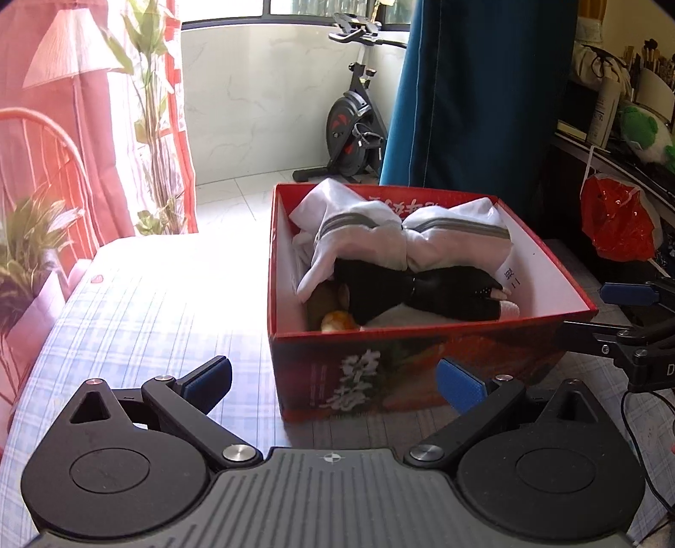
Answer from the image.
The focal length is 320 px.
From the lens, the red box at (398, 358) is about twenty-two centimetres away.
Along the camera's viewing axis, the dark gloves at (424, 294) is thirty-two centimetres out.
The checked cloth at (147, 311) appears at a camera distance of thirty-six centimetres.
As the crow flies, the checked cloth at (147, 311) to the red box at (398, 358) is thirty-two centimetres.
